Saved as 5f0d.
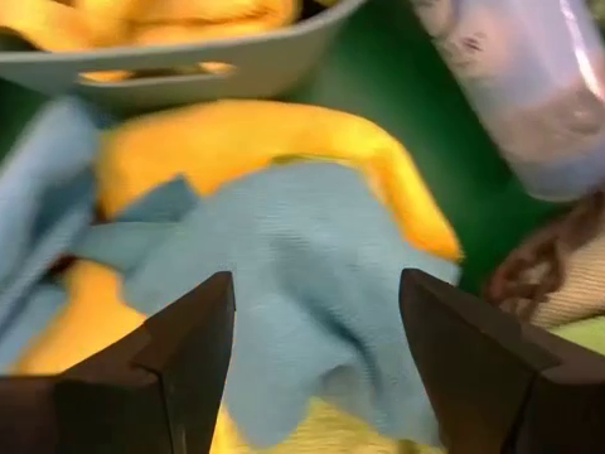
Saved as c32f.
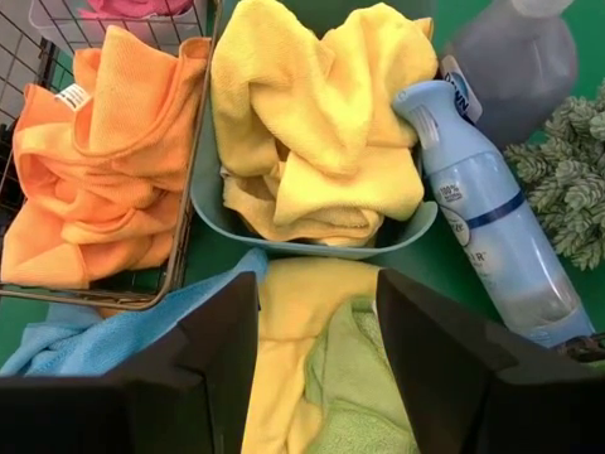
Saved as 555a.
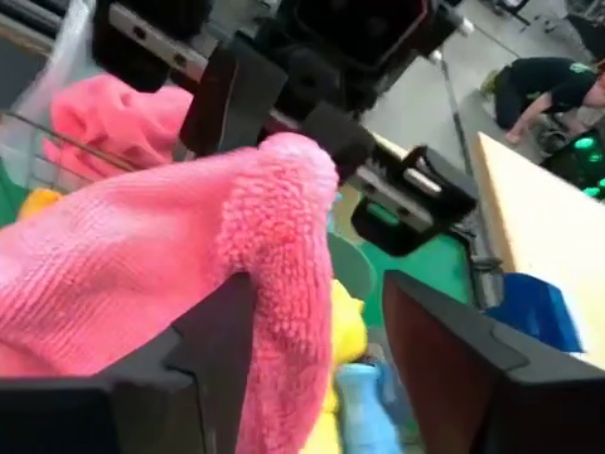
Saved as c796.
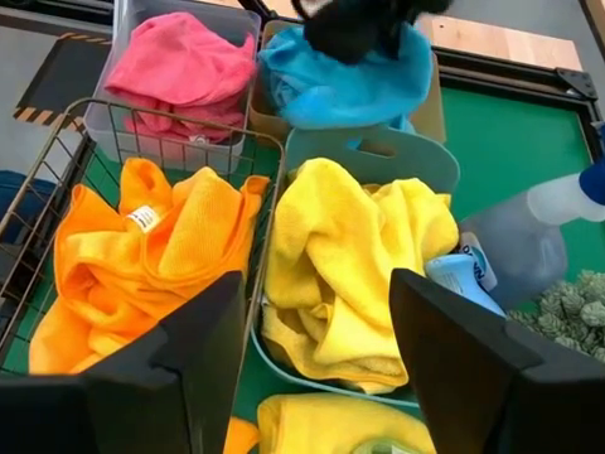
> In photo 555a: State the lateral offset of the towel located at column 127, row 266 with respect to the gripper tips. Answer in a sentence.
The left/right gap between the gripper fingers and the towel located at column 127, row 266 measures 5.5 cm left.
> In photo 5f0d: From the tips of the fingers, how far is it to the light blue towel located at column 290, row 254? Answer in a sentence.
The Euclidean distance from the gripper fingertips to the light blue towel located at column 290, row 254 is 3.8 cm.
